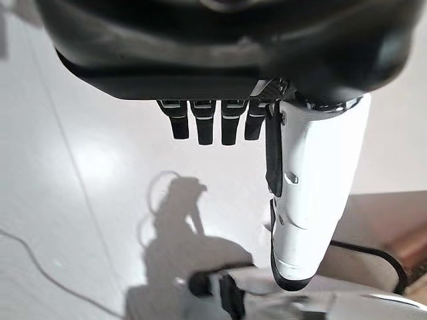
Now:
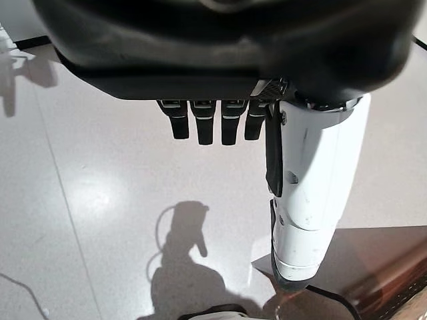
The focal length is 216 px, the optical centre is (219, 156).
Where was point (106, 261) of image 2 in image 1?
[116, 216]
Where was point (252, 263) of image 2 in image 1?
[263, 225]
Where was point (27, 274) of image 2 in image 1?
[34, 226]
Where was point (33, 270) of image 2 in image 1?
[40, 222]
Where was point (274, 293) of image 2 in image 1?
hidden
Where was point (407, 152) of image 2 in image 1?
out of view
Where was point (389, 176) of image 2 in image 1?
[408, 144]
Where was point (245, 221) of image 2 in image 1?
[258, 182]
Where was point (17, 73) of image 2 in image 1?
out of view
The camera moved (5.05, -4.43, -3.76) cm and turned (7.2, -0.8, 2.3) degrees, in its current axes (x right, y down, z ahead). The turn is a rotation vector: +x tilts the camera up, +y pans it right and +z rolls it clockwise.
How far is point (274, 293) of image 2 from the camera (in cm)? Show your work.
Match in image 1: hidden, so can't triangulate
Depth: about 58.8 cm
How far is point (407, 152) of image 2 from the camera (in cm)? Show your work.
Match in image 1: out of view, so can't triangulate
Depth: about 80.1 cm
